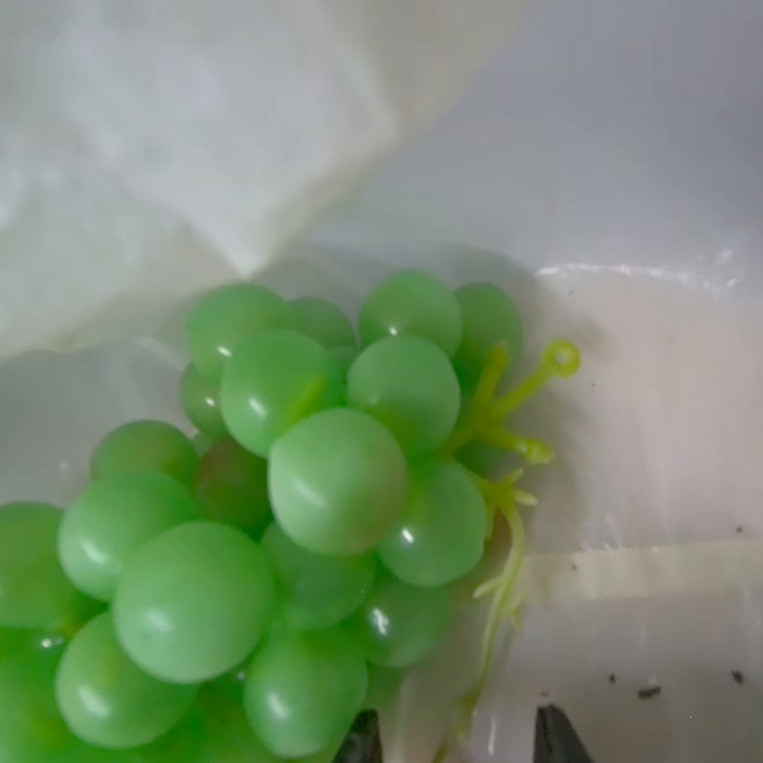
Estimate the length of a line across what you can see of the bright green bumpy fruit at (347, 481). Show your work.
Actual size ≈ 2.0 cm
Edges: (268, 485), (408, 479)
Size in the image = √((408 − 268)² + (485 − 479)²) = 140 px
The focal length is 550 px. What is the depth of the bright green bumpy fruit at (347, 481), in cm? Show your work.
Depth = focal length × actual size ÷ size in the image = 550 × 2.0 ÷ 140 = 7.9 cm
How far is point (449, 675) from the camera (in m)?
0.109
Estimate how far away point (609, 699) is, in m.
0.105
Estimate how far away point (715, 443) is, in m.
0.111
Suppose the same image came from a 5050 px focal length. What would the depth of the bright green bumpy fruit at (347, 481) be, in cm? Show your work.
Depth = focal length × actual size ÷ size in the image = 5050 × 2.0 ÷ 140 = 72.1 cm
